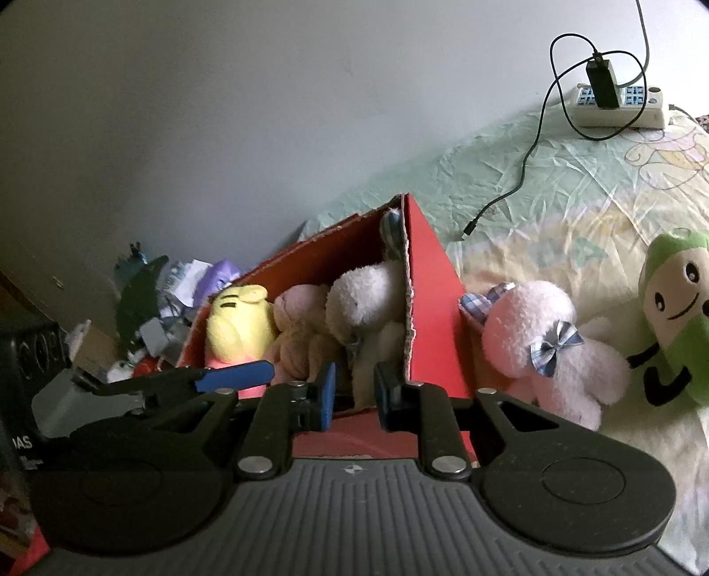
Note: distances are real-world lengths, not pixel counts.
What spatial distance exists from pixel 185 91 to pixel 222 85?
91mm

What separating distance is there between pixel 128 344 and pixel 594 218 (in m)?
0.96

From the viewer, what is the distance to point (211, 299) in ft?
1.25

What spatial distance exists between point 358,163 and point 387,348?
49.7 cm

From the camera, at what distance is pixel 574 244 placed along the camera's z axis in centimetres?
27.1

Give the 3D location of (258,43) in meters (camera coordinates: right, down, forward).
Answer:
(-0.170, -0.426, 0.441)

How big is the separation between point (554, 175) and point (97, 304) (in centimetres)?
174.3

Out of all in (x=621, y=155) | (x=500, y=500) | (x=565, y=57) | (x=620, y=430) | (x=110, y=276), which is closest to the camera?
(x=500, y=500)

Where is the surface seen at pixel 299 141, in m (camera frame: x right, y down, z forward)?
(-0.109, -0.281, 0.585)

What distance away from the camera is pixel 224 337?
0.895 ft

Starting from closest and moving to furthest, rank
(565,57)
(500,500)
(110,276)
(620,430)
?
(500,500), (620,430), (565,57), (110,276)

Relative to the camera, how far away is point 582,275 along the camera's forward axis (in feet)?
0.81

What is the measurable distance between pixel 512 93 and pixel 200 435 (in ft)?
2.00

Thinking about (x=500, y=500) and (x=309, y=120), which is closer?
(x=500, y=500)

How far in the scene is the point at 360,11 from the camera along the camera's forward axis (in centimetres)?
38.9

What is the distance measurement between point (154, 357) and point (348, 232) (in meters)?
0.57

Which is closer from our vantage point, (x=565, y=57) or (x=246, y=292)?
(x=246, y=292)

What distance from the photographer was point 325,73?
1.571 feet

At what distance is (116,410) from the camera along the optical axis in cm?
13.9

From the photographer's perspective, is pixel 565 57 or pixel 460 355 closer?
pixel 460 355

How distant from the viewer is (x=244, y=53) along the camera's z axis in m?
0.46

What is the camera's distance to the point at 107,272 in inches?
39.64

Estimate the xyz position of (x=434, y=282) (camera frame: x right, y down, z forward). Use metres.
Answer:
(0.056, -0.004, 0.233)
